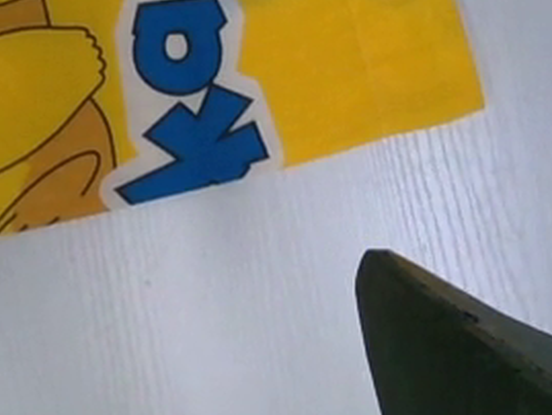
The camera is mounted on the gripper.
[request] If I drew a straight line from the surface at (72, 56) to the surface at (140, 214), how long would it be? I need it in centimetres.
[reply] approx. 8.2 cm
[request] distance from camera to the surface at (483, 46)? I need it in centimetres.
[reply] approx. 37.2 cm
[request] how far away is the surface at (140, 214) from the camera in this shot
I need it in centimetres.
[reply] approx. 38.0 cm
